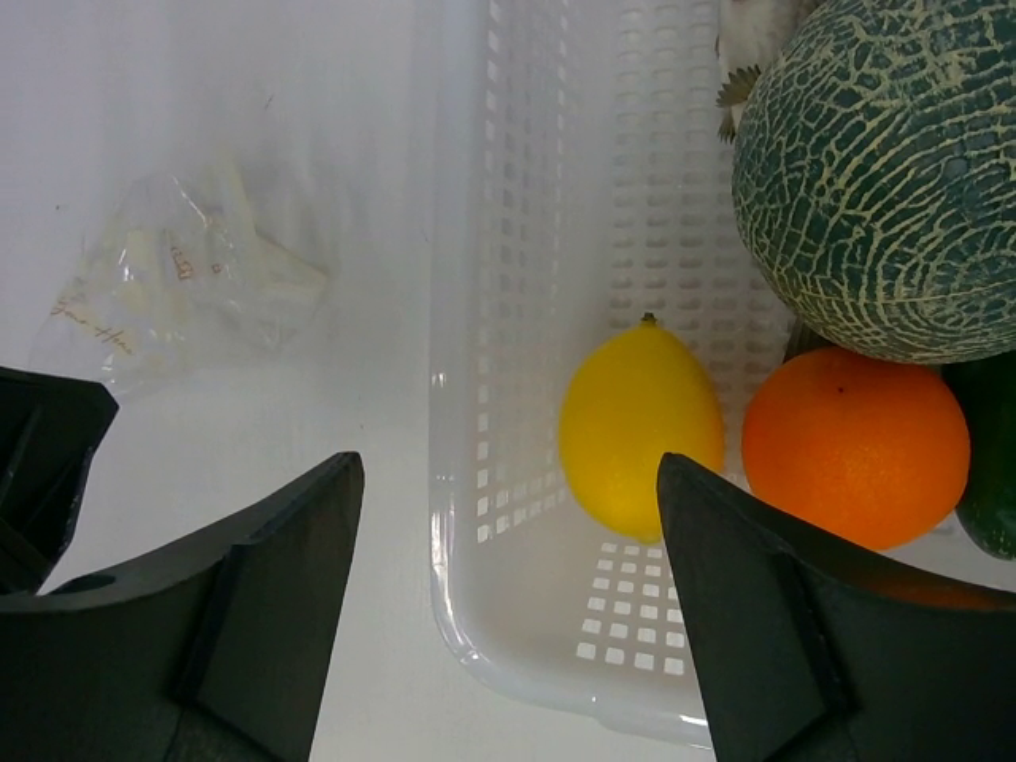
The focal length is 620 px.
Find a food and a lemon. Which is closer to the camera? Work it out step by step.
Food: at (854, 443), depth ~ 20.6 cm
Lemon: at (640, 397), depth ~ 24.0 cm
Comparison: 20.6 < 24.0
Closer to the camera: food
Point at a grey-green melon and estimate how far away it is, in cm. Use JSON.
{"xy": [877, 146], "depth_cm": 14.9}
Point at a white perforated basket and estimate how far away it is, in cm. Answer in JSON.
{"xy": [588, 215], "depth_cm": 29.7}
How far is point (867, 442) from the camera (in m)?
0.204
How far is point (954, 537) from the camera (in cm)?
25.9
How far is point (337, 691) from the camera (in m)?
0.356
